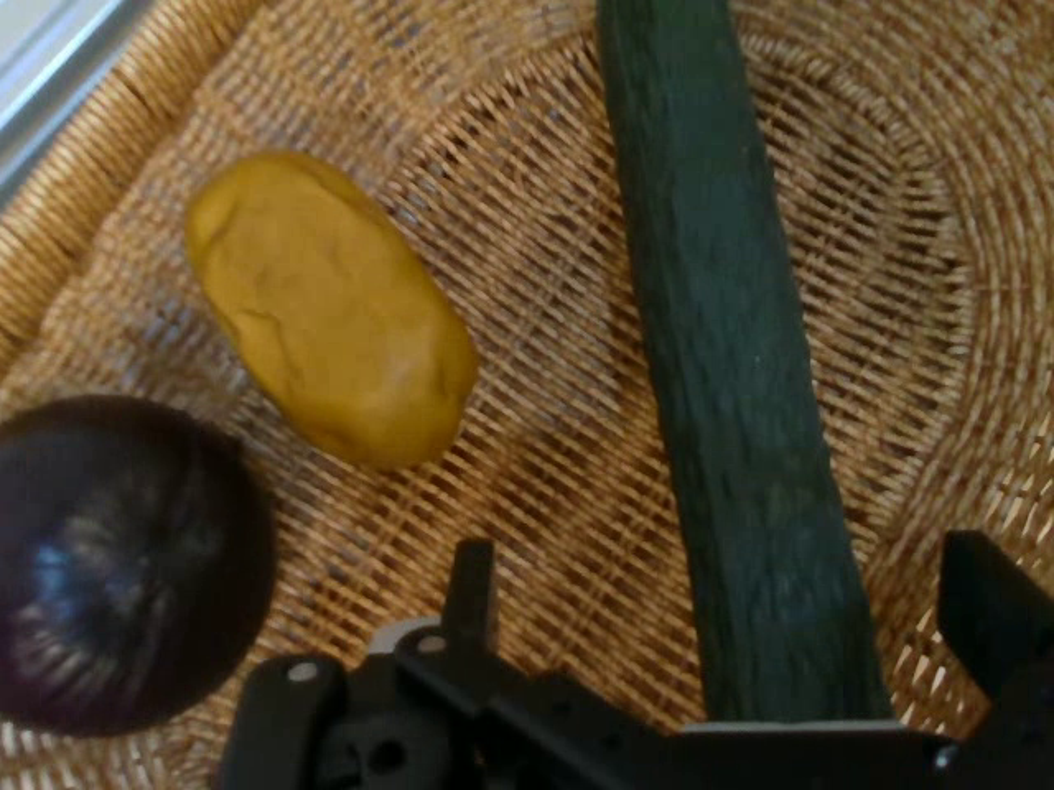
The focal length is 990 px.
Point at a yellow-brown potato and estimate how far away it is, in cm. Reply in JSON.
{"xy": [330, 311], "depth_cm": 23.8}
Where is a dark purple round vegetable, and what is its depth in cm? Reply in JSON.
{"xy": [116, 558], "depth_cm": 22.0}
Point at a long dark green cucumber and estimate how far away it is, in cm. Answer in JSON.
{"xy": [735, 413], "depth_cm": 21.8}
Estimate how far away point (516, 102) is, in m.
0.31
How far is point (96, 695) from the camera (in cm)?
22.0
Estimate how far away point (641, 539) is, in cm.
27.1
